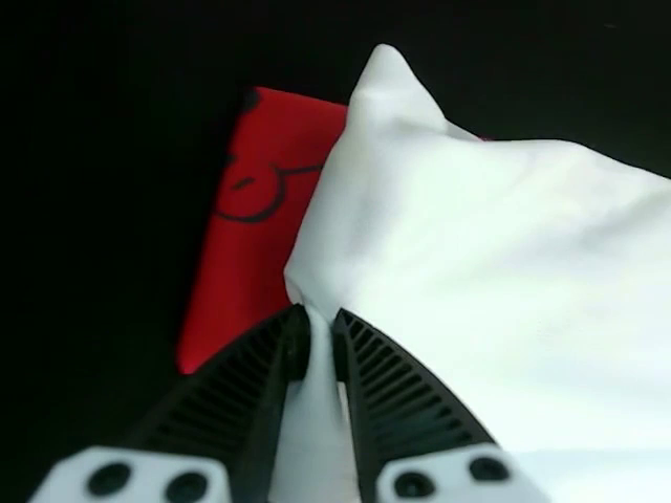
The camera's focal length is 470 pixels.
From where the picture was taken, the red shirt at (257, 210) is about 177 mm away.
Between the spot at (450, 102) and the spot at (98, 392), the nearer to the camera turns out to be the spot at (98, 392).
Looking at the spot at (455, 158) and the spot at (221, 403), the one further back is the spot at (455, 158).
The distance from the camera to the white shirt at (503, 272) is 164 mm.
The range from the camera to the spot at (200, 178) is 184 mm.
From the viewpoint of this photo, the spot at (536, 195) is 170 mm away.
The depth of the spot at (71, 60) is 181 mm.
